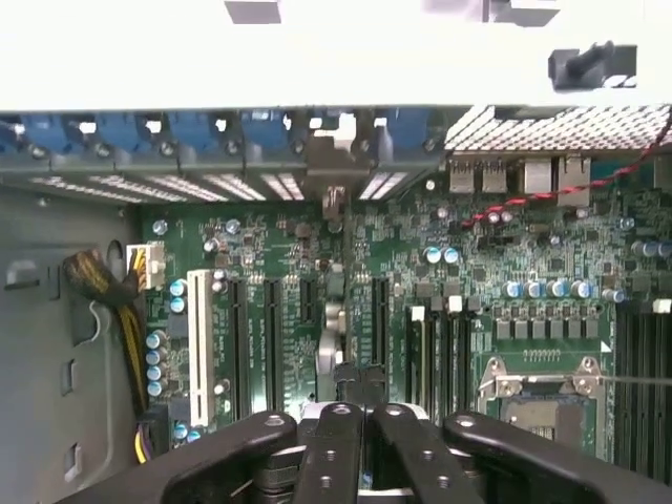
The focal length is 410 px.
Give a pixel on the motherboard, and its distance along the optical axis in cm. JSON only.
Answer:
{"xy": [315, 306], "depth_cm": 23.1}

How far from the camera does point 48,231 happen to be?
0.168 m

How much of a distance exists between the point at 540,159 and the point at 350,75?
158 millimetres

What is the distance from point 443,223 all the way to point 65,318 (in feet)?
0.641

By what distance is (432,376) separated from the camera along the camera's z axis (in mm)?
238

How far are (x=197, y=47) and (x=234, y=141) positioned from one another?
0.043m

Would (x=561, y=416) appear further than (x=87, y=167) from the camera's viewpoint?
Yes

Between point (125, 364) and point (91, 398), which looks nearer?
point (91, 398)

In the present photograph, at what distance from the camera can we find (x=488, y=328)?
24.0 cm

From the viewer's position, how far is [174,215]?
9.32 inches

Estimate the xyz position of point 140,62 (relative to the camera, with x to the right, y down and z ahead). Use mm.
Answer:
(-41, -41, 86)

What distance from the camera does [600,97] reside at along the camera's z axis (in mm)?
90

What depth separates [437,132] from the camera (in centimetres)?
12.9

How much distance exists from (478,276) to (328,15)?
180mm

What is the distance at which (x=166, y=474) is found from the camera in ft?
0.261

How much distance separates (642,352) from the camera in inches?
9.42

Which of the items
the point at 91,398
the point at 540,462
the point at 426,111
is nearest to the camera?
the point at 540,462

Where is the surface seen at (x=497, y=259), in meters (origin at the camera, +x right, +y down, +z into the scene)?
(0.094, 0.002, 0.239)
